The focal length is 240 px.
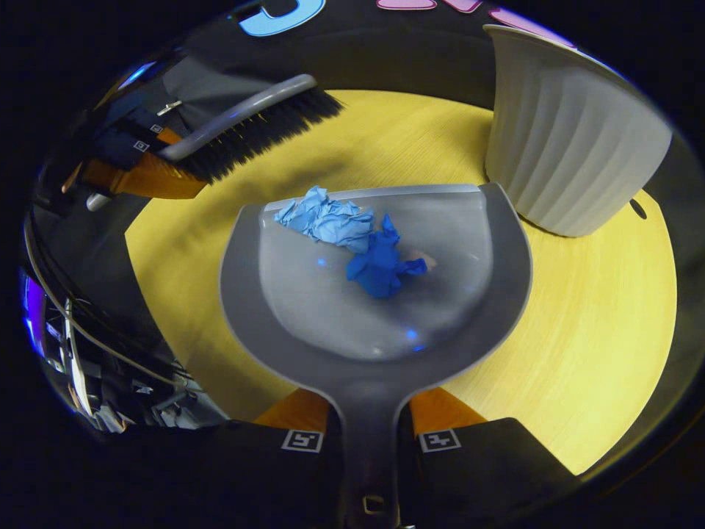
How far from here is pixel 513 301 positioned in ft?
0.33

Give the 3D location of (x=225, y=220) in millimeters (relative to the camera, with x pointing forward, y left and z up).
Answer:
(281, 174, 69)

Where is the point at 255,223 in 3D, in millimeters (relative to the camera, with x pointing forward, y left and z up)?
(173, 77, 37)

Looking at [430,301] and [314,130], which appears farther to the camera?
[314,130]

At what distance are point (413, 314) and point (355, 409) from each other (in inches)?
2.83

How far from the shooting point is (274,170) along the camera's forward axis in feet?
1.01

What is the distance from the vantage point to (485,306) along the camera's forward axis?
0.394 ft

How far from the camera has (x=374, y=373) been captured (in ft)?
0.37

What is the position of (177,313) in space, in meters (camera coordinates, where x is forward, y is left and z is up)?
(0.228, 0.221, -0.067)

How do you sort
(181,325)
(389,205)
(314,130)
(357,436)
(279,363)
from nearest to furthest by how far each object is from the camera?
(357,436)
(279,363)
(389,205)
(181,325)
(314,130)

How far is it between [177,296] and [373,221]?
267 millimetres

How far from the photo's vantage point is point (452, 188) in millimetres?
148

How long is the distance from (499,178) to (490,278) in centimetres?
15.5

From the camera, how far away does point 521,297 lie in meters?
0.10

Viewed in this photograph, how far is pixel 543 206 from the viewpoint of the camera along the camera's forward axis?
0.16 m

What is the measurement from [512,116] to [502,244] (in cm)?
14.1

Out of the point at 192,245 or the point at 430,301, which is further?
the point at 192,245

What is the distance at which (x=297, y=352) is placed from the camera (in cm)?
12.5

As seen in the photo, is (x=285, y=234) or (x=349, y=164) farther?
(x=349, y=164)

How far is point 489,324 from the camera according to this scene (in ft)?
0.35

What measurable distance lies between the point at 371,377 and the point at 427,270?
79mm

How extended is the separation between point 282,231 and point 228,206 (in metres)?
0.18

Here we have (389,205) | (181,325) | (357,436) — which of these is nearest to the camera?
(357,436)
